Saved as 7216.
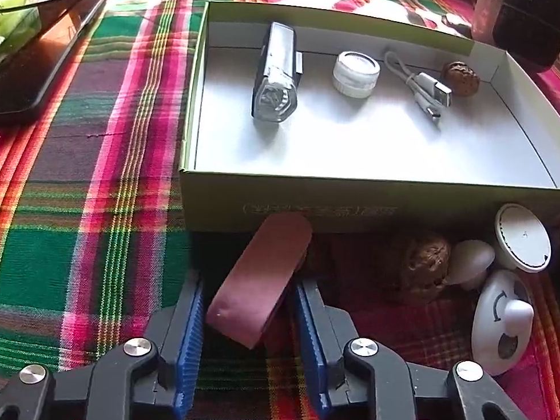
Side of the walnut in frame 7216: right.
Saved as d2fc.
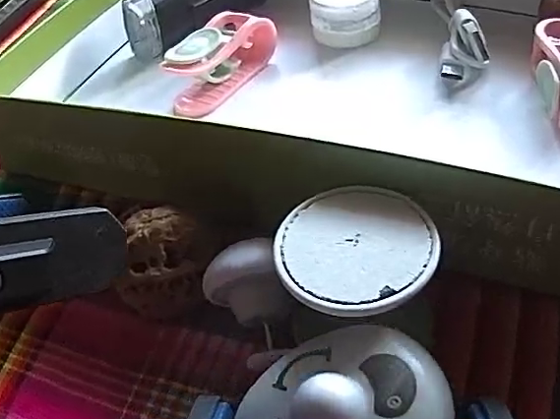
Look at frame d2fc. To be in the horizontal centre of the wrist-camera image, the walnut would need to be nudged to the right.
